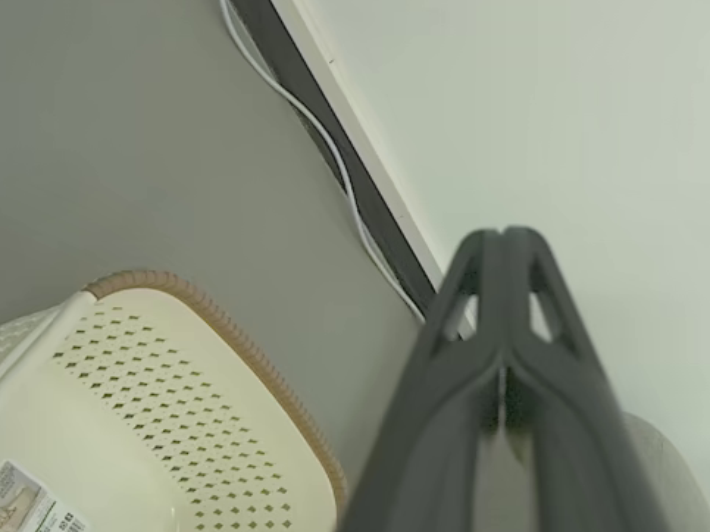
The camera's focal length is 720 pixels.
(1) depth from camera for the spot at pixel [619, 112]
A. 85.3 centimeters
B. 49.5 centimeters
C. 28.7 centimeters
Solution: B.
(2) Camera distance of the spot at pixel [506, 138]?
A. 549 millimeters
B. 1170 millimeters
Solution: A.
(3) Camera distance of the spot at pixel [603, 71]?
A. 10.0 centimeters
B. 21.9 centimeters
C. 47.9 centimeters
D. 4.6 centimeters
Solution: C.
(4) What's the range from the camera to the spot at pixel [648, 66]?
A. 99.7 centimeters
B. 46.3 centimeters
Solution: B.
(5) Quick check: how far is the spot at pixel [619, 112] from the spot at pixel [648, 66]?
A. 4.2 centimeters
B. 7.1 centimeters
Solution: A.
